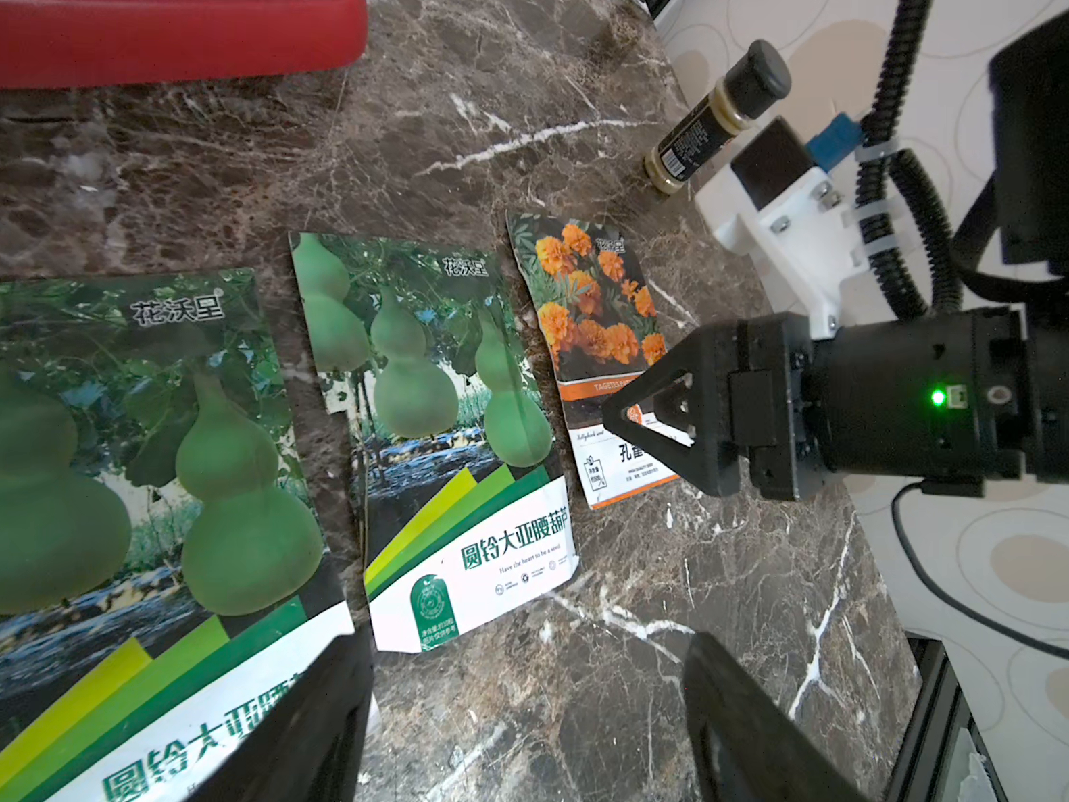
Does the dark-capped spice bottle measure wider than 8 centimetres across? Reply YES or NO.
NO
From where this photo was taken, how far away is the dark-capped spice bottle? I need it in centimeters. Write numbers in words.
Thirty-three centimetres
